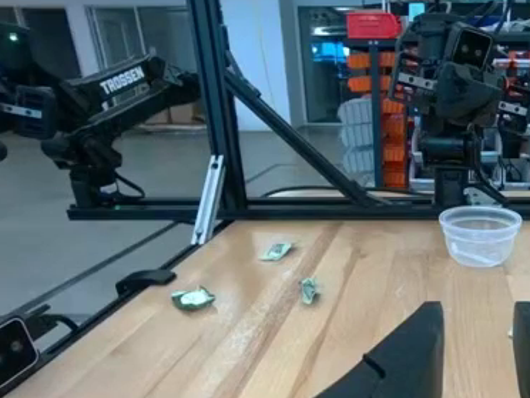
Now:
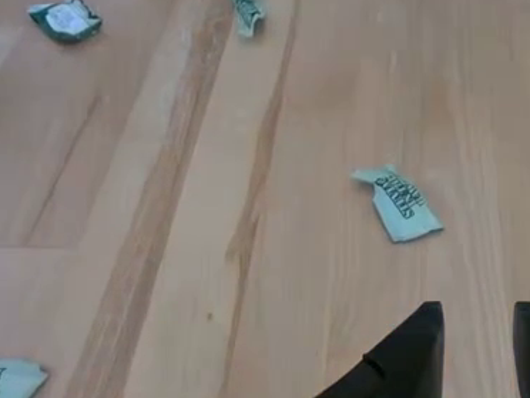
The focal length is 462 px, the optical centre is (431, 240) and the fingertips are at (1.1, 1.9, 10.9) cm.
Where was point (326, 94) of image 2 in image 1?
[357, 332]
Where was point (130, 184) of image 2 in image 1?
[210, 381]
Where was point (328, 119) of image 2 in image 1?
[356, 344]
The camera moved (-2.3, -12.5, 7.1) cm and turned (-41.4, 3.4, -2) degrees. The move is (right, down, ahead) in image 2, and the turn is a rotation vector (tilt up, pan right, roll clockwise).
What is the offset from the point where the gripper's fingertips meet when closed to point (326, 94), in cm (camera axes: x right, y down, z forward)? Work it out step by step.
Same point in image 1: (357, 332)
Lens distortion: small
With the camera's turn undone = (357, 332) rotated by (41.4, -3.4, 2) degrees = (318, -33)
Shift in y = -33 - 94 = -127 px
Pixels from centre = -33 - 240 = -273 px
Depth = (focal length * move down - pixels from centre * move ahead) / shift = (462 * (-12.5) - (-273) * 7.1) / (-127) = (-5775 - (-1938.3)) / (-127) = -3836.7 / (-127) = 30.2 cm
Right of the camera = (x - centre x) * depth / focal length = (326 - 431) * 30.2 / 462 = -6.9 cm
Down from the camera = (y - centre y) * depth / focal length = (94 - 240) * 30.2 / 462 = -9.5 cm
From the fingertips = (right, down, depth) - fingertips = (-6.9, -9.5, 30.2) - (1.1, 1.9, 10.9) = (-8.0, -11.4, 19.3) cm
Would the fingertips close on that exact spot? no
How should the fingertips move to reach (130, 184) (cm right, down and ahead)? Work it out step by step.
Same point in image 1: (210, 381)
Lens distortion: small
With the camera's turn undone = (210, 381) rotated by (41.4, -3.4, 2) degrees = (162, 19)
Shift in y = 19 - 184 = -165 px
Pixels from centre = 19 - 240 = -221 px
Depth = (focal length * move down - pixels from centre * move ahead) / shift = (462 * (-12.5) - (-221) * 7.1) / (-165) = (-5775 - (-1569.1)) / (-165) = -4205.9 / (-165) = 25.5 cm
Right of the camera ≈ -16.8 cm
Down from the camera ≈ -3.1 cm
From the fingertips = (right, down, depth) - fingertips = (-16.8, -3.1, 25.5) - (1.1, 1.9, 10.9) = (-17.9, -5.0, 14.6) cm
Would the fingertips close on that exact spot? no
